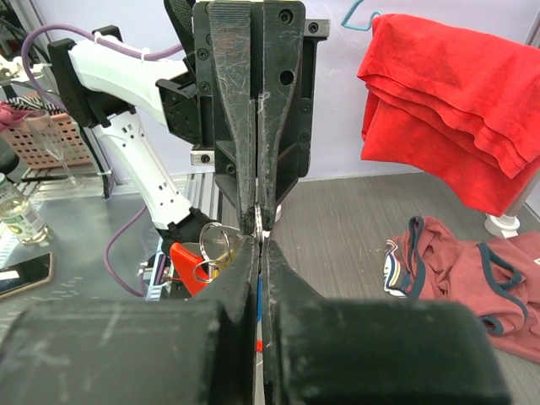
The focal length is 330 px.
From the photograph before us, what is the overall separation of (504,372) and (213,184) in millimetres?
705

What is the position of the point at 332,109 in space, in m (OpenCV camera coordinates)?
(0.163, -0.234, 0.800)

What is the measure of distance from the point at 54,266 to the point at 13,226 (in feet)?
0.41

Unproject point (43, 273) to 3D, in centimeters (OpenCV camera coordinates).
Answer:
(-45.8, 13.9, 67.7)

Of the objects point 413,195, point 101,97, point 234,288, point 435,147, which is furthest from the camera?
point 413,195

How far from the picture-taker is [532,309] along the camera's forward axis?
54.3cm

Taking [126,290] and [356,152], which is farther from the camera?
[356,152]

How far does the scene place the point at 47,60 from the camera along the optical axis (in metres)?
0.65

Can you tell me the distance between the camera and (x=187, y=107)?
31.1 cm

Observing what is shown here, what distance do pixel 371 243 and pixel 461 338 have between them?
705mm

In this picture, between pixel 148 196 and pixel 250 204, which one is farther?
pixel 148 196

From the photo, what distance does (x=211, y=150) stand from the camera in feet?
0.72

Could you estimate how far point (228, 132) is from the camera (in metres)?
0.19

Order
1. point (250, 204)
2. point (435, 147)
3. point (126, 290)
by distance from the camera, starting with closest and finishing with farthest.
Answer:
point (250, 204)
point (435, 147)
point (126, 290)

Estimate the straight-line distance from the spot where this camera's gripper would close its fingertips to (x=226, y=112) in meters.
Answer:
0.07

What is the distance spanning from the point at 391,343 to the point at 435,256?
67.4 cm

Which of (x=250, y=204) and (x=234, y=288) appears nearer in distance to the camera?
(x=234, y=288)

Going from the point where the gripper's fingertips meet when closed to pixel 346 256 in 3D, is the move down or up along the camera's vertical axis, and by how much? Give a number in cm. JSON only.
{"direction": "down", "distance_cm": 8.6}

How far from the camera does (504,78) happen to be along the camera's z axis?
17.63 inches

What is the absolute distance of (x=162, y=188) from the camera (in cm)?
54.6

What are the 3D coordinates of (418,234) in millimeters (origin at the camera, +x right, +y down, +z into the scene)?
(299, 56, 643)

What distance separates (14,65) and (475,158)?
2.872ft

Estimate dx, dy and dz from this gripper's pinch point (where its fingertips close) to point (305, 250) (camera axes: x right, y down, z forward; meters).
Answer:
(0.086, 0.075, 0.551)

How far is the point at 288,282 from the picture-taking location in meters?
0.09

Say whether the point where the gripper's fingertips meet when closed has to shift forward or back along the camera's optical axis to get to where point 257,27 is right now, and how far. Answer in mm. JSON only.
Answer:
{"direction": "forward", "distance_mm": 20}

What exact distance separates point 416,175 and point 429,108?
332 millimetres

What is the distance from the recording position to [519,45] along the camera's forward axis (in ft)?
1.44
